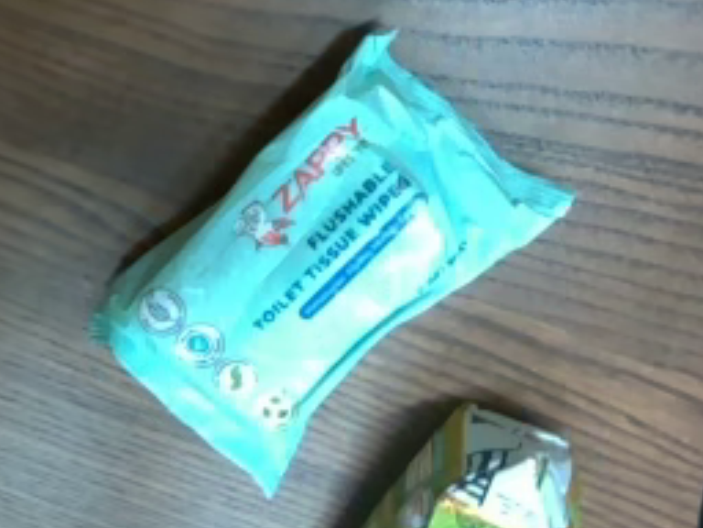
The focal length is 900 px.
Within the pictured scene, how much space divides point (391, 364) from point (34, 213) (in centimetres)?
12.5

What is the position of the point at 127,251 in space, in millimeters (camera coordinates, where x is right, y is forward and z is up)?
(-72, 280, 4)

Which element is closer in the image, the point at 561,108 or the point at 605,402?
the point at 561,108

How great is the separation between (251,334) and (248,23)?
0.301 feet

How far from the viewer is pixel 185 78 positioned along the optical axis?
0.263m

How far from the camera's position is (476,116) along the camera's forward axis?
274mm

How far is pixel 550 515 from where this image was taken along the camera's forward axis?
0.872 feet

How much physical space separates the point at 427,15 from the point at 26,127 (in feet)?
0.415

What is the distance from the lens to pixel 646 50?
27.2 cm

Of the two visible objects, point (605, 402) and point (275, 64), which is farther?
point (605, 402)

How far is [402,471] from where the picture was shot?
0.313 m

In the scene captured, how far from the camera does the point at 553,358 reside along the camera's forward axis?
0.304 m

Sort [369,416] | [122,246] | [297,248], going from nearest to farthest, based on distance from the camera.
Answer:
[297,248]
[122,246]
[369,416]

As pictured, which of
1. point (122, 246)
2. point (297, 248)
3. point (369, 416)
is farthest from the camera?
point (369, 416)

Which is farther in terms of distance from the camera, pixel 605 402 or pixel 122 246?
pixel 605 402

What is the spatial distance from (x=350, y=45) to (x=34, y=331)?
0.138 m

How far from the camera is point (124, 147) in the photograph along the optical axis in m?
0.268

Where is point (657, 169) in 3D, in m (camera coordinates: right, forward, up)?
(0.091, 0.284, 0.029)

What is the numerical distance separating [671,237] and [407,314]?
8.8 centimetres

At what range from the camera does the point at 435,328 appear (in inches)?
11.68

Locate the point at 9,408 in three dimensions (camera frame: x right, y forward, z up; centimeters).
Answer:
(-11.6, 29.5, -4.9)

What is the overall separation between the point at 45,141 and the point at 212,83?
5.6 centimetres

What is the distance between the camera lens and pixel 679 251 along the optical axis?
294mm
